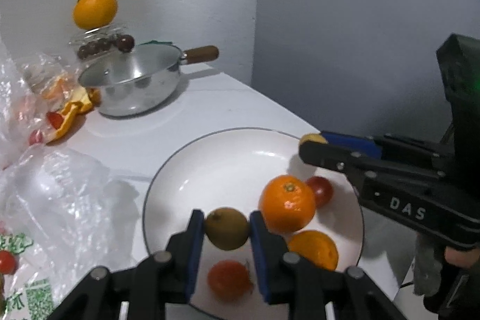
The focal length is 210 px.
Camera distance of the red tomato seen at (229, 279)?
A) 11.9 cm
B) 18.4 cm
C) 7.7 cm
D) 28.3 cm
A

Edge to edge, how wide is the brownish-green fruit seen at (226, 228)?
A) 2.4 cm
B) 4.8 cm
A

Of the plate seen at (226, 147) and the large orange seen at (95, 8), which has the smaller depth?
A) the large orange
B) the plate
B

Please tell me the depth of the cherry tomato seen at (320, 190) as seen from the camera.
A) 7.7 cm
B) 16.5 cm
B

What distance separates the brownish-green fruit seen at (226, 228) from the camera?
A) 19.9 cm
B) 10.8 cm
B

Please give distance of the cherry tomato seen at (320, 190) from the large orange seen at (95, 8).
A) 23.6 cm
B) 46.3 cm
B

